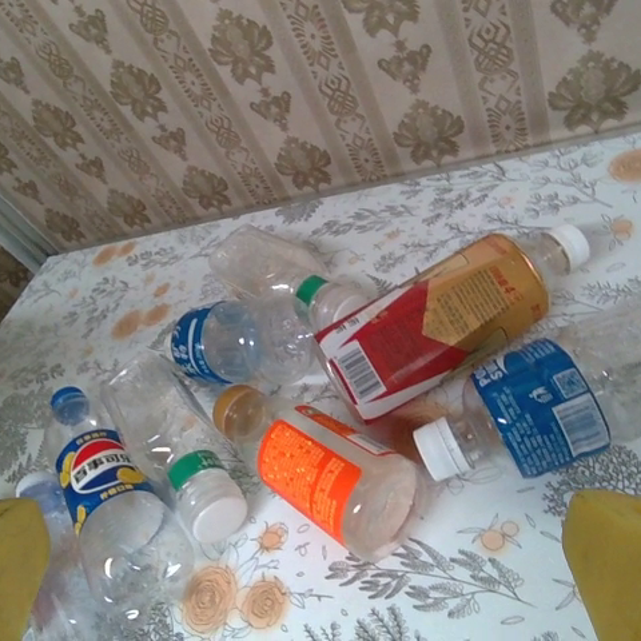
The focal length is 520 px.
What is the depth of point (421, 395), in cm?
35.2
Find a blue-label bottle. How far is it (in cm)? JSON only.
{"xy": [536, 407], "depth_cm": 24.9}
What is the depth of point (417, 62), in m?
0.46
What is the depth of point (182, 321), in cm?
42.8
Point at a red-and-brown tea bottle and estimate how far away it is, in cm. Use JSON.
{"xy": [442, 322], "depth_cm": 30.8}
